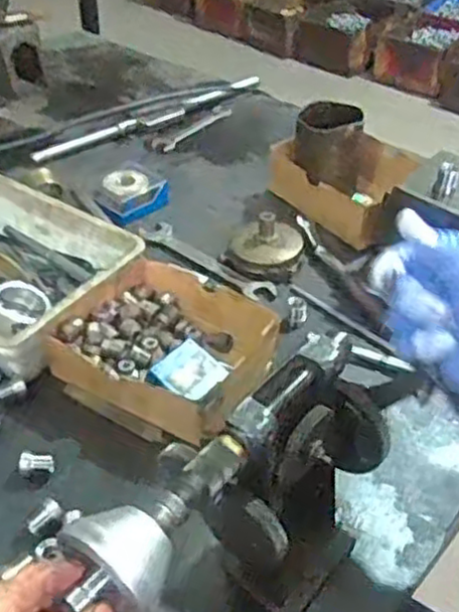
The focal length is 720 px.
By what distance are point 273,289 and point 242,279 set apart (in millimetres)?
35

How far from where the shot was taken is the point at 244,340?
0.651 meters

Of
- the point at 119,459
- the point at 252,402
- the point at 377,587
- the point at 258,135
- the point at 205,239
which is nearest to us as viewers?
the point at 252,402

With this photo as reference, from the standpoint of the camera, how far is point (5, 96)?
3.181 feet

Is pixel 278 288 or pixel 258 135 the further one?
pixel 258 135

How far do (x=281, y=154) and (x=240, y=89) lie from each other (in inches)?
8.93

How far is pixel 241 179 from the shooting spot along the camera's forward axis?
0.910 m

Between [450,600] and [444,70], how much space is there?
2.054 metres

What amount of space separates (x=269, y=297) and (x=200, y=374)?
156 mm

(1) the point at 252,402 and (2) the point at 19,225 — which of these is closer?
(1) the point at 252,402

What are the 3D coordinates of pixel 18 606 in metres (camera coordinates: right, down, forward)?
(-0.080, 0.115, 0.276)

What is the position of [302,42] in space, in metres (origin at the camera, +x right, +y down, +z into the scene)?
(0.281, -0.999, 2.768)

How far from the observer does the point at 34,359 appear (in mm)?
628

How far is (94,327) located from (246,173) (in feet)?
1.224

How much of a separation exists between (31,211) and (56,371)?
19.0 cm

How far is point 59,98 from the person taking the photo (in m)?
1.067

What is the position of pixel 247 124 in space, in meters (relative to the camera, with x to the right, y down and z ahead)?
(0.026, -0.252, 1.013)

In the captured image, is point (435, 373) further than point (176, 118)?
No

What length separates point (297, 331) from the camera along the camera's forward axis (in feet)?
2.260

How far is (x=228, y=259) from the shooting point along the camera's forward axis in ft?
2.452

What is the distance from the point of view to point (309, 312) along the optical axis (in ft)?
2.304

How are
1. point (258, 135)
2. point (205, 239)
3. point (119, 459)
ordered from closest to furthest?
point (119, 459), point (205, 239), point (258, 135)

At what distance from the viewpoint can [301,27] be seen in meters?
2.756
